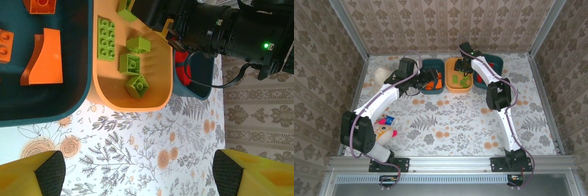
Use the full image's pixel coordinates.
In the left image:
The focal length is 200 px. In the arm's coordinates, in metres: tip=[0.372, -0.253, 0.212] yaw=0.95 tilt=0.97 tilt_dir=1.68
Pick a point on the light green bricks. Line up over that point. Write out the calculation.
Light green bricks: pixel (133, 63)
Going straight down, the gripper lands at: (13, 134)
Gap right in the picture ≈ 0.170 m
Gap up in the picture ≈ 0.106 m
Picture right, in the arm's axes = (cos(yaw), sin(yaw)) = (cos(0.95), sin(0.95)) = (0.582, 0.813)
Picture up, in the arm's axes = (-sin(yaw), cos(yaw)) = (-0.813, 0.582)
Move = gap right × picture right + gap up × picture up = 0.170 × (0.582, 0.813) + 0.106 × (-0.813, 0.582) = (0.013, 0.200) m
Target = tip + move = (0.372, -0.253) + (0.013, 0.200) = (0.385, -0.053) m
Distance to move = √(0.013² + 0.200²) = 0.200 m
Lined up before the move (within 0.02 m)? 0.200 ≥ 0.02, so no
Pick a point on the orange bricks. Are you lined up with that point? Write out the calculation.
Orange bricks: pixel (43, 57)
Going straight down, the gripper lands at: (13, 134)
Gap right in the picture ≈ 0.015 m
Gap up in the picture ≈ 0.084 m
Picture right, in the arm's axes = (cos(yaw), sin(yaw)) = (cos(0.95), sin(0.95)) = (0.582, 0.813)
Picture up, in the arm's axes = (-sin(yaw), cos(yaw)) = (-0.813, 0.582)
Move = gap right × picture right + gap up × picture up = 0.015 × (0.582, 0.813) + 0.084 × (-0.813, 0.582) = (-0.060, 0.061) m
Target = tip + move = (0.372, -0.253) + (-0.060, 0.061) = (0.312, -0.192) m
Distance to move = √((-0.060)² + 0.061²) = 0.086 m
Lined up (within 0.02 m)? 0.086 ≥ 0.02, so no
